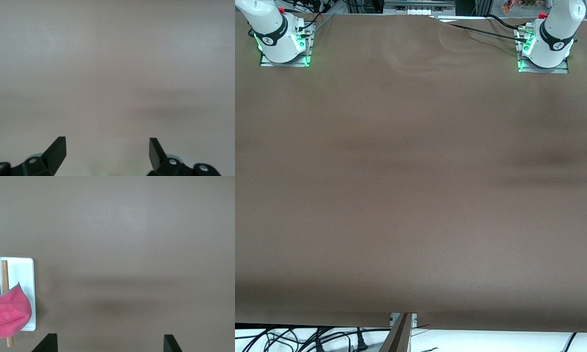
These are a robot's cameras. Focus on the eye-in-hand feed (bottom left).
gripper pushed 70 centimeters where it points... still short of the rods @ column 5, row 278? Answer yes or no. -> no
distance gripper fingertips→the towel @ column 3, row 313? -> roughly 16.0 inches
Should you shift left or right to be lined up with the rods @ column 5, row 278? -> Left.
